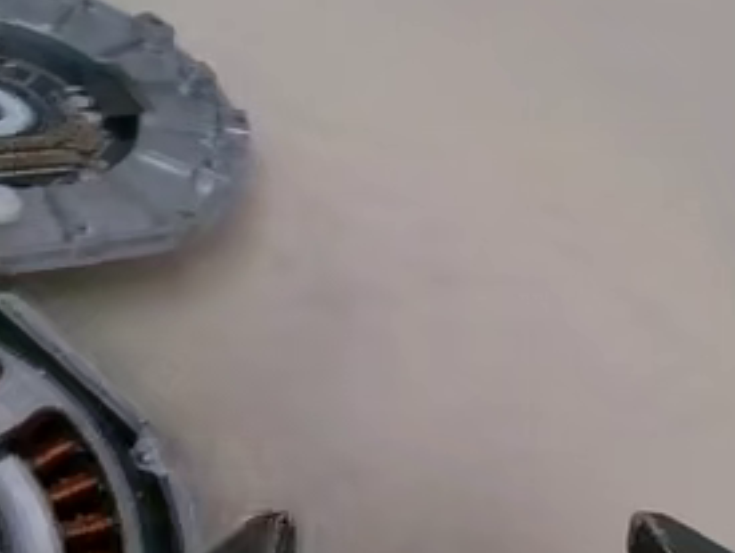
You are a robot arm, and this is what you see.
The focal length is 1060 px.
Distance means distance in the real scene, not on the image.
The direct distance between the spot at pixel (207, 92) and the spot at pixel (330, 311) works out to 4.4 cm.
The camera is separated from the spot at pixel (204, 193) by 16.8 cm.
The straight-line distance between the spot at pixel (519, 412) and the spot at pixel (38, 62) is 9.9 cm.
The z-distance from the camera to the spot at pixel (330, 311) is 18.2 cm.
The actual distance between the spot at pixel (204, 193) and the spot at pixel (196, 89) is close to 2.7 cm.
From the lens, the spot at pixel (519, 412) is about 18.1 cm away.
